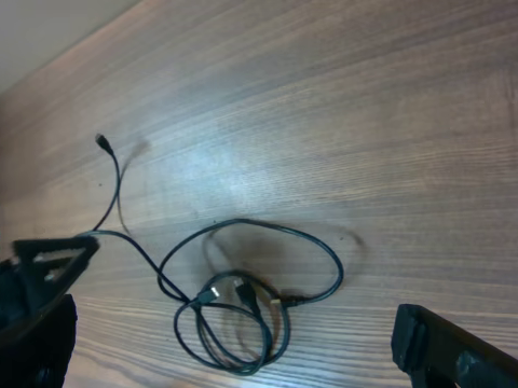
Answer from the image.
Prompt: What is the fingertip distance to the black plug near (x=246, y=292), in cm?
Response: About 37.6 centimeters

